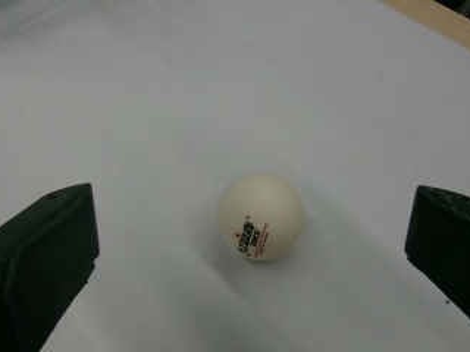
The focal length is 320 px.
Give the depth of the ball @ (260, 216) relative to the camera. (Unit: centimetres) Close to 12.9 centimetres.
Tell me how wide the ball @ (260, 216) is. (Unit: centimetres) Approximately 3.8 centimetres.
